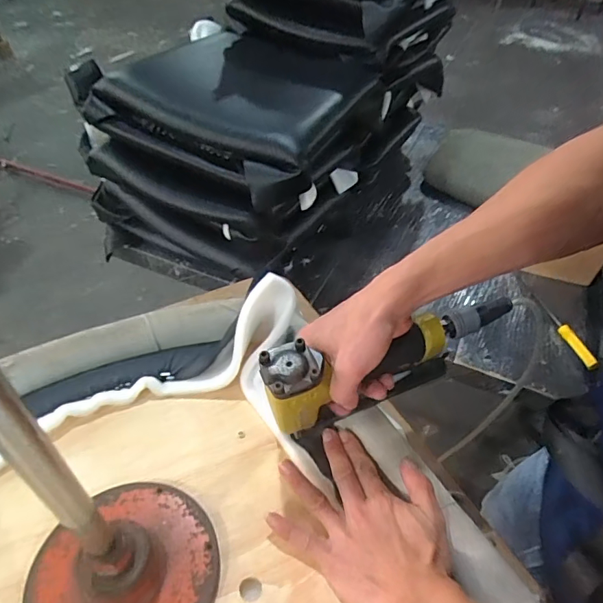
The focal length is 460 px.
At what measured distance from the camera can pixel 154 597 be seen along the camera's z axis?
0.364 metres

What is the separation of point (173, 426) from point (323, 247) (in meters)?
0.794

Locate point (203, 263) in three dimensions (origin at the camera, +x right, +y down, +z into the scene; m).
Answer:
(-0.232, -0.091, 1.122)

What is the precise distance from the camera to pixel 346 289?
44.92 inches

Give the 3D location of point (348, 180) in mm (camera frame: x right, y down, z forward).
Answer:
(115, -292, 1137)

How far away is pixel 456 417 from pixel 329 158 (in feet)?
3.781

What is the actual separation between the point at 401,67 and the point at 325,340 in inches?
37.09

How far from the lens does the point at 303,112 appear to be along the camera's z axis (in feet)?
2.967

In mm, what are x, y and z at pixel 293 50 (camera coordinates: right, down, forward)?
(-19, -620, 1176)

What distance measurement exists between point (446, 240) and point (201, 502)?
31.9cm

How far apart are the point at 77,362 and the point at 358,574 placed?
0.369m

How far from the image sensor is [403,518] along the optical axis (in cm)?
39.1

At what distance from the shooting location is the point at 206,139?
2.874 ft

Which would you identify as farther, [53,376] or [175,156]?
[175,156]

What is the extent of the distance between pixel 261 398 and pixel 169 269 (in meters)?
0.779

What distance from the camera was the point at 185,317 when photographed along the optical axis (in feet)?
1.848

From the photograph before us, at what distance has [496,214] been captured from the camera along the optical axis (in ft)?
1.209

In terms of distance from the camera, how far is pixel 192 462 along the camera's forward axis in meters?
0.450

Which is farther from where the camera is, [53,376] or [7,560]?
[53,376]

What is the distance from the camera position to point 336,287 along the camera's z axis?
1.141 m

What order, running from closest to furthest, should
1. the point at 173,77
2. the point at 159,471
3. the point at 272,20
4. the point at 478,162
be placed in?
the point at 159,471 → the point at 173,77 → the point at 272,20 → the point at 478,162

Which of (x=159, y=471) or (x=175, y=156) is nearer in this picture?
(x=159, y=471)

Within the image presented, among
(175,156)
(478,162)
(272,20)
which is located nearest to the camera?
(175,156)
